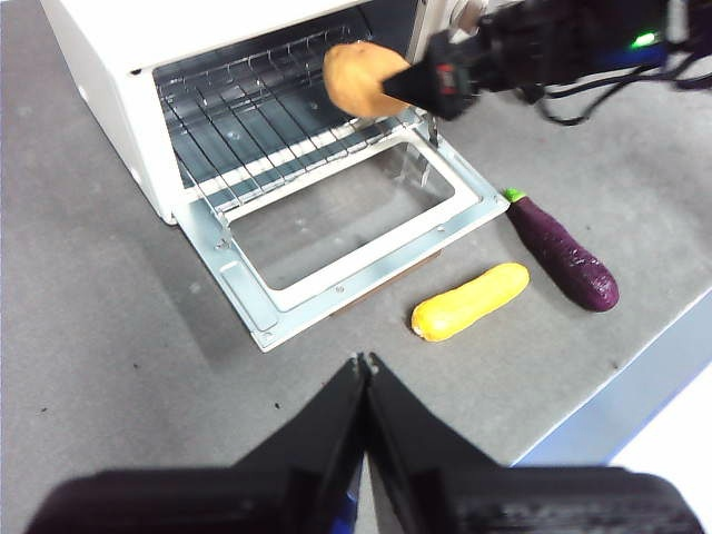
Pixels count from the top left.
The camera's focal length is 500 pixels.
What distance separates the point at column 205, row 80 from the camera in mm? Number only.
577
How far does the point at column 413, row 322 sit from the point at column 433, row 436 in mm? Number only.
378
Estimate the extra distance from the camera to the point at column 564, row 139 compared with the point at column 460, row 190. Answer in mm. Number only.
120
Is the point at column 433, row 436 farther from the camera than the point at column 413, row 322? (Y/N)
N.
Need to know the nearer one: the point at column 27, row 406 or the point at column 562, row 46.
point at column 562, row 46
